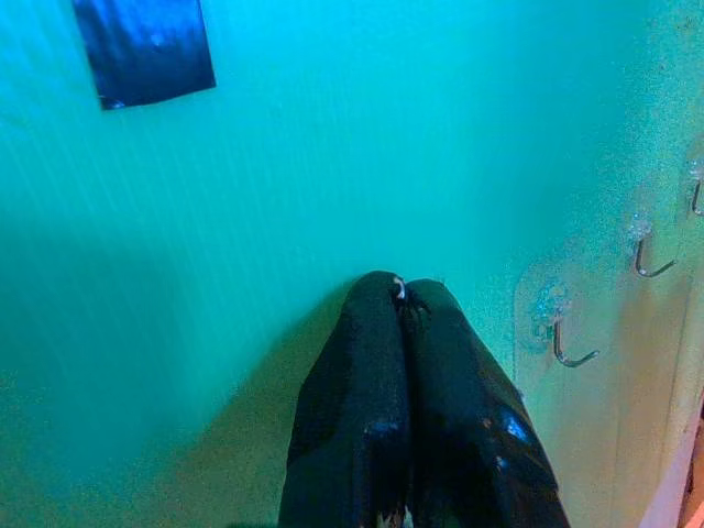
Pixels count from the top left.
What's the depth to point (91, 493)?
Answer:
7.6 cm.
How far does point (347, 281) lie from the point of view of this shot?
Answer:
10.1 cm.
Depth reading at the hook @ (560, 354)?
Answer:
18.4 cm.
What's the camera depth reading for point (190, 167)?
Answer:
7.3 cm.
